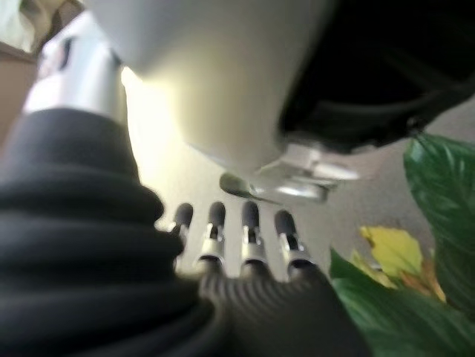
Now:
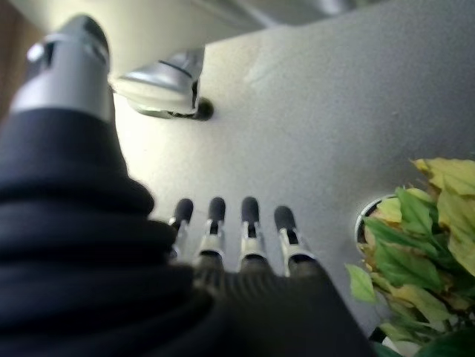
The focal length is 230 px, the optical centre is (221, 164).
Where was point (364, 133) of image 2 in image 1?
[337, 198]
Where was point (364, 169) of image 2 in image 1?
[342, 236]
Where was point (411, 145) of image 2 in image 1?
[395, 212]
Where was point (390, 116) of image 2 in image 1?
[363, 181]
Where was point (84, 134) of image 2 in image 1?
on the gripper
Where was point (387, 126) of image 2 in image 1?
[361, 191]
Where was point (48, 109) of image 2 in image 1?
on the gripper
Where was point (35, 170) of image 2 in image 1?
on the gripper
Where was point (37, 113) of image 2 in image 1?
on the gripper
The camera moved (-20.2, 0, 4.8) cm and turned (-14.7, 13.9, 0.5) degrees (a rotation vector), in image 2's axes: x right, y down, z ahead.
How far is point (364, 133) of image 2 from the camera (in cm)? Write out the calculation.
Match in image 1: (337, 198)
Lens distortion: small
Without the rotation = (337, 198) rotated by (14.7, -13.9, -0.5) degrees = (273, 137)
Parallax in x = 273 − 364 = -91 px
Pixels from centre = 273 − 221 = 52 px
Depth = (focal length × move right − pixels from centre × move ahead) ÷ parallax = (230 × (-20.2) − 52 × 4.8) ÷ (-91) = (-4646 − 249.6) ÷ (-91) = -4895.6 ÷ (-91) = 53.8 cm
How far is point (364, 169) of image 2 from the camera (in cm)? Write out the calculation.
Match in image 1: (342, 236)
Lens distortion: small
Without the rotation = (342, 236) rotated by (14.7, -13.9, -0.5) degrees = (274, 170)
Parallax in x = 274 − 364 = -90 px
Pixels from centre = 274 − 221 = 53 px
Depth = (focal length × move right − pixels from centre × move ahead) ÷ parallax = (230 × (-20.2) − 53 × 4.8) ÷ (-90) = (-4646 − 254.4) ÷ (-90) = -4900.4 ÷ (-90) = 54.4 cm
